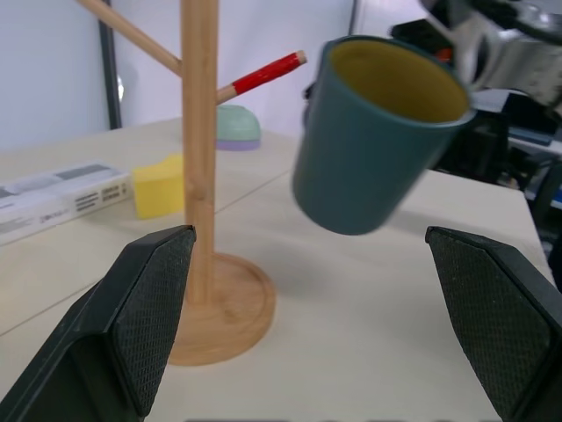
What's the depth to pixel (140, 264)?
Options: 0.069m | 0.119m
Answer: 0.069m
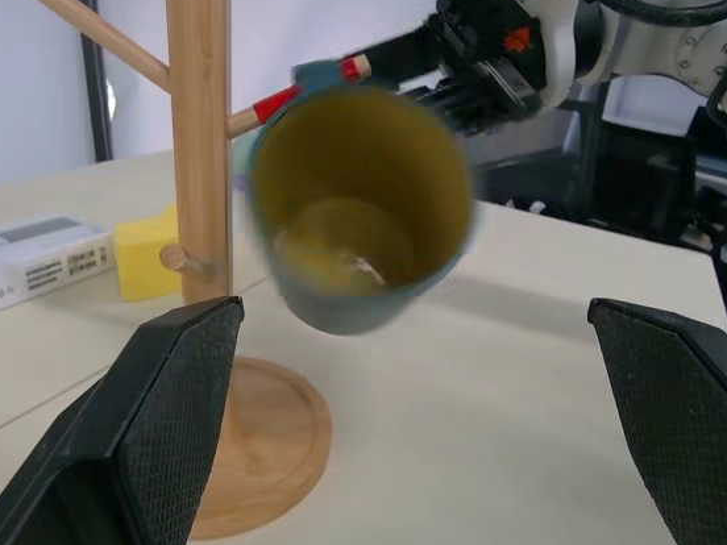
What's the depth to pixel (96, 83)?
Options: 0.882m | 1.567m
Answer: 0.882m
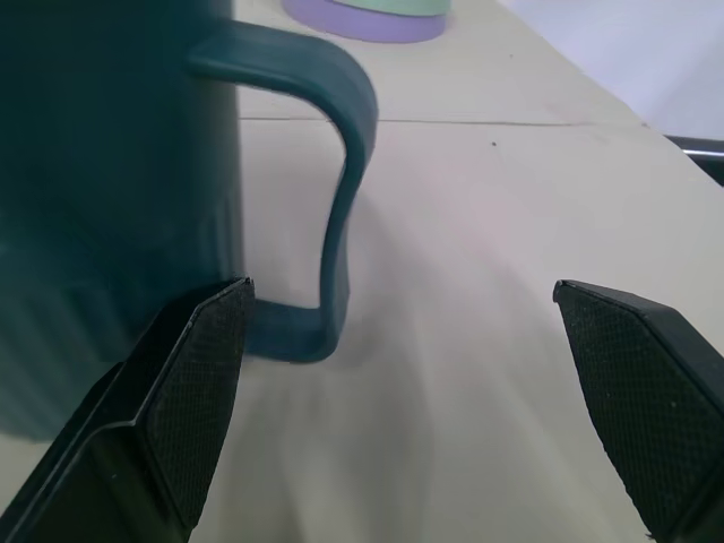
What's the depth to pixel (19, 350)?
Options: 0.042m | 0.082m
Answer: 0.082m
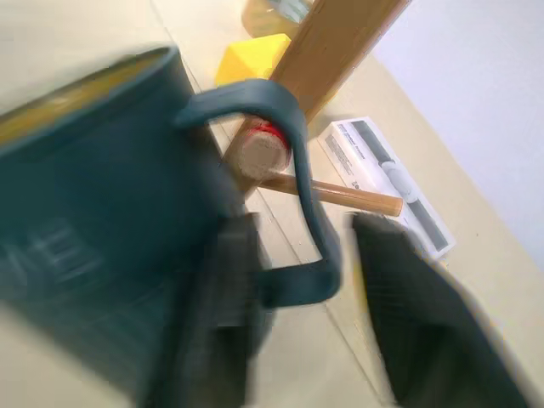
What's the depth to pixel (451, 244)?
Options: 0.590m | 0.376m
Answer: 0.376m
